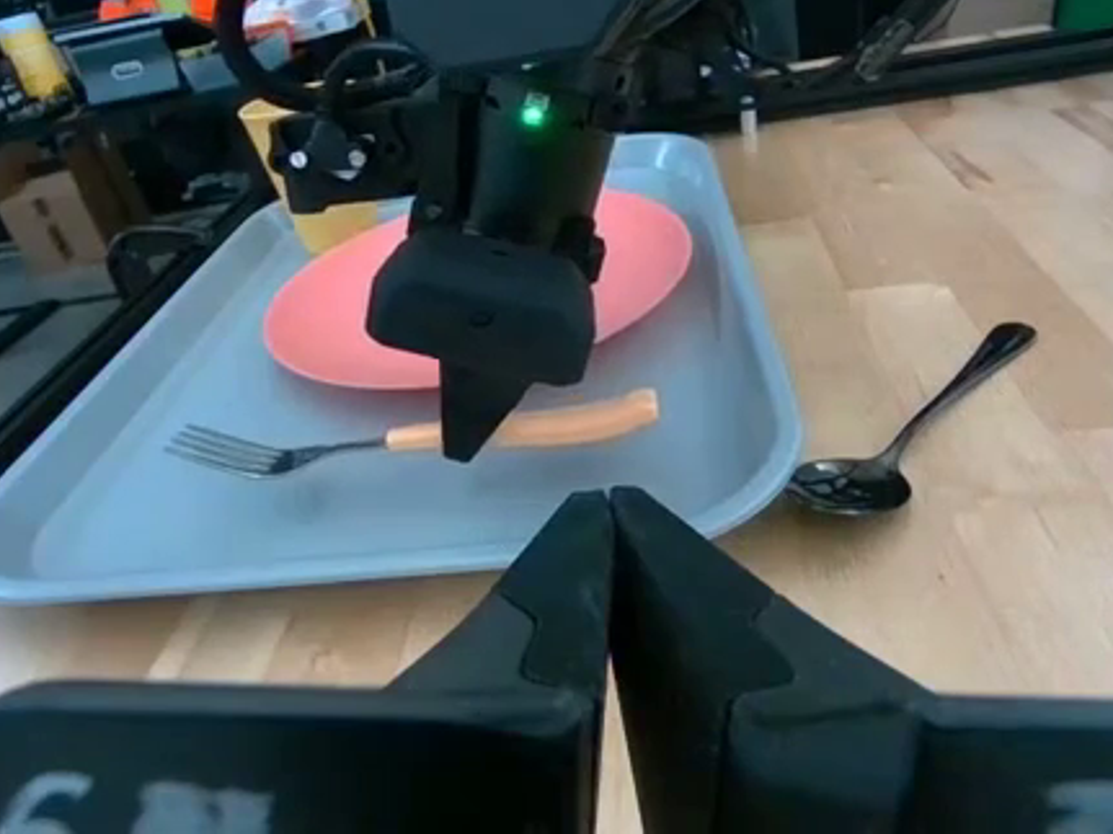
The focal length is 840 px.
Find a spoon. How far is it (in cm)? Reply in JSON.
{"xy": [845, 486], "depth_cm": 29.4}
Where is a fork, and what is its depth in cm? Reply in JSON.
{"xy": [600, 422], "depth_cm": 29.8}
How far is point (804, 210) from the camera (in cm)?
51.7
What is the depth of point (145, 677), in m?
0.291
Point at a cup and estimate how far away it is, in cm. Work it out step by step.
Position in the image: (24, 42)
Edges: (11, 16), (53, 94)
Span in the image = sqrt((53 - 11)^2 + (94 - 16)^2) = 89 px
Actual span ≈ 20.1 cm
Depth = focal length * actual span / span in the image = 840 * 20.1 / 89 = 189.7 cm
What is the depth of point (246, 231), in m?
0.613
